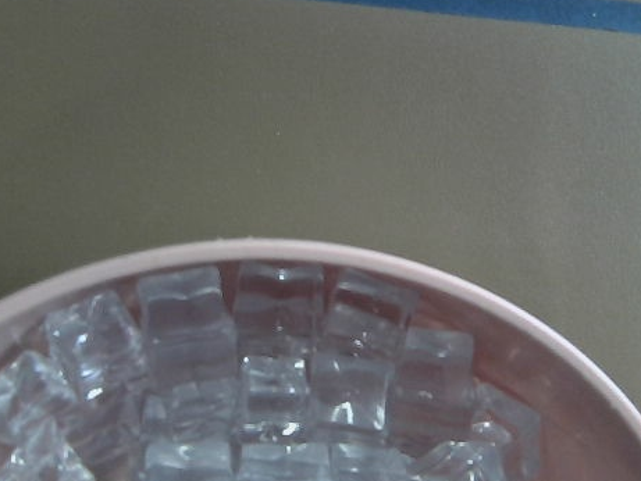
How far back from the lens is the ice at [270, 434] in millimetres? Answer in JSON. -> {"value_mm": 175}
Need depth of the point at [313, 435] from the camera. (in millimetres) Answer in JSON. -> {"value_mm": 176}
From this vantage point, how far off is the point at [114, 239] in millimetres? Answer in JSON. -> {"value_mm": 215}
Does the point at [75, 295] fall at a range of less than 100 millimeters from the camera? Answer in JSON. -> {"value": false}
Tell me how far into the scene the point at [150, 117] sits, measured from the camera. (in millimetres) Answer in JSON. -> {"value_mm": 207}
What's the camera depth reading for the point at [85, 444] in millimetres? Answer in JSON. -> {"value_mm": 176}
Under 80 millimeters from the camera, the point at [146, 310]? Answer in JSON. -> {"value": false}
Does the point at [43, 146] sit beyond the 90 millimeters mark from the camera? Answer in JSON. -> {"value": true}
